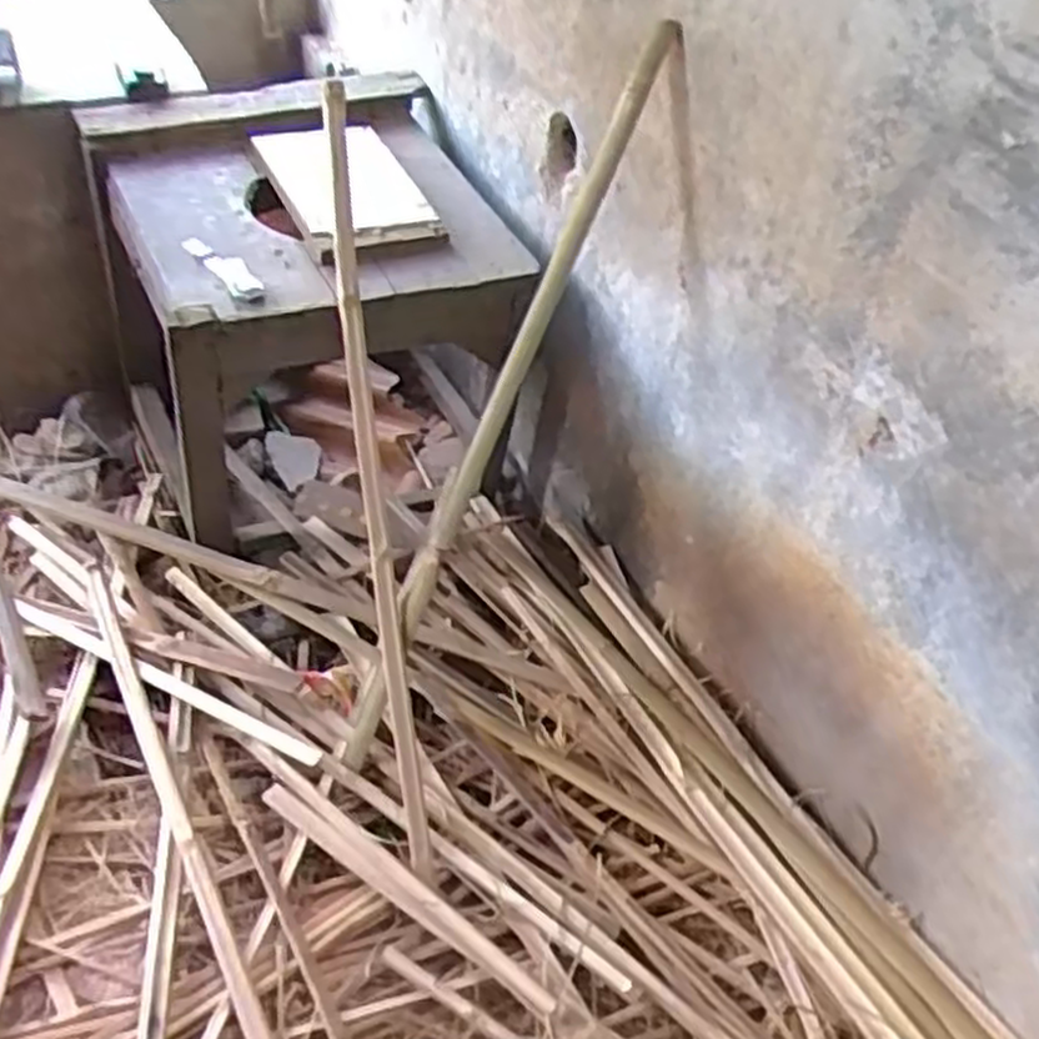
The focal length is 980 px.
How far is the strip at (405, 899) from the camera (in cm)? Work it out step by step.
Endpoints: (273, 785), (555, 1007)
Physical span ≈ 35.8 cm
Apparent span = √((555 − 273)² + (1007 − 785)²) = 359 px
Depth = focal length × physical span / apparent span = 980 × 35.8 / 359 = 97.7 cm
